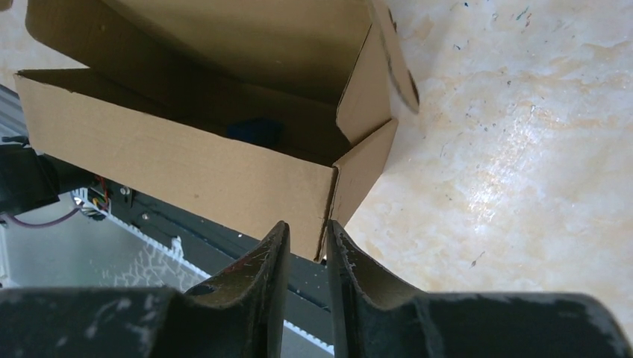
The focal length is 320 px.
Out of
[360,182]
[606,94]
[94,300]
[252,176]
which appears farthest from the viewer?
[606,94]

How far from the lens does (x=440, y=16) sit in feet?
0.923

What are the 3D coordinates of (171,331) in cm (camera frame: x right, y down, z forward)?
(-1.7, 1.8, 3.8)

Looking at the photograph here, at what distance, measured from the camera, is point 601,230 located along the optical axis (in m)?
0.286

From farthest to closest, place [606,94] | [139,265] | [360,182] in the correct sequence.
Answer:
1. [139,265]
2. [606,94]
3. [360,182]

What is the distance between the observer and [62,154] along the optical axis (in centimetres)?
24.7

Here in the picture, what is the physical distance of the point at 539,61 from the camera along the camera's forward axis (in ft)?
0.871

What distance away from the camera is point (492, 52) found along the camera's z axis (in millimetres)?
276

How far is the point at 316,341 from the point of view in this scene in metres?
0.449

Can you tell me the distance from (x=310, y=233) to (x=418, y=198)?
192 mm

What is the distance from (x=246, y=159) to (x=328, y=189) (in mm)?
51

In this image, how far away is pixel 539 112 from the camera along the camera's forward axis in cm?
27.6

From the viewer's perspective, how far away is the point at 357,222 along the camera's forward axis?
0.374m

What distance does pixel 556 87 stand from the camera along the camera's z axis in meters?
0.266

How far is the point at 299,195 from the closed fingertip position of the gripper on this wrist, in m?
0.032

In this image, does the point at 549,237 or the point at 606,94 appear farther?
the point at 549,237

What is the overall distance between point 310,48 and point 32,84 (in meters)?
0.206

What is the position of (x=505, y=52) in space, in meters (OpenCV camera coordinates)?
(0.161, -0.110, 0.272)

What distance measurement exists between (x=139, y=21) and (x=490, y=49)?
12.37 inches

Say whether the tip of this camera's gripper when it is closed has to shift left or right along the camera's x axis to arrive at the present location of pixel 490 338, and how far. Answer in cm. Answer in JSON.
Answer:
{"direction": "right", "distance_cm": 2.1}

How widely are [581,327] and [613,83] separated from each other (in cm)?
31.7

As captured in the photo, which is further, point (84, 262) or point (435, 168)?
point (84, 262)

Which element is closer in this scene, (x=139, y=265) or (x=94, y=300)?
(x=94, y=300)

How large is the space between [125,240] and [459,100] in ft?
1.800

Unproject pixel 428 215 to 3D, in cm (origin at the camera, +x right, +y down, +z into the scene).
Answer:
(11.8, 3.6, 34.0)

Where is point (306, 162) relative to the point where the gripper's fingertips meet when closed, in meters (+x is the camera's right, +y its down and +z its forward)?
(-0.001, -0.030, 0.022)

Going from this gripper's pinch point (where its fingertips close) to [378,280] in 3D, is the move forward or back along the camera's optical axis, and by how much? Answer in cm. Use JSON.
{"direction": "back", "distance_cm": 6.8}
